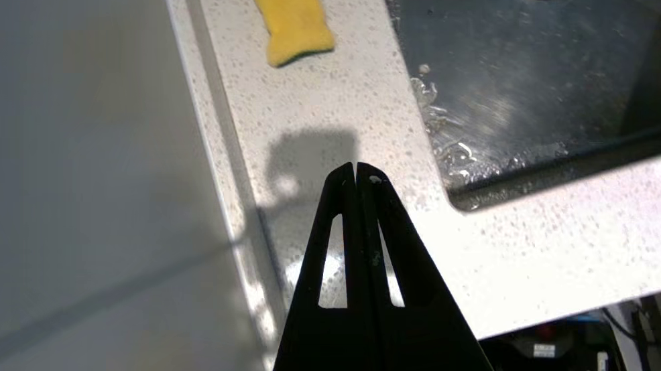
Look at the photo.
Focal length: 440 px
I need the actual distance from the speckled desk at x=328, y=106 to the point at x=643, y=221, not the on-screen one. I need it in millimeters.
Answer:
Approx. 265 mm
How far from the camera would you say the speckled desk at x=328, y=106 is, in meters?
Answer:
Approx. 0.364 m
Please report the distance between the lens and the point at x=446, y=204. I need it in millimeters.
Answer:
Approx. 351 mm
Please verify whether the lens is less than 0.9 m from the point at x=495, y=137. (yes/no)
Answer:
Yes
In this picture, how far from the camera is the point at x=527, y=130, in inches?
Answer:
Approx. 22.2 in
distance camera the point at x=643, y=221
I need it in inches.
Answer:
Approx. 13.4 in
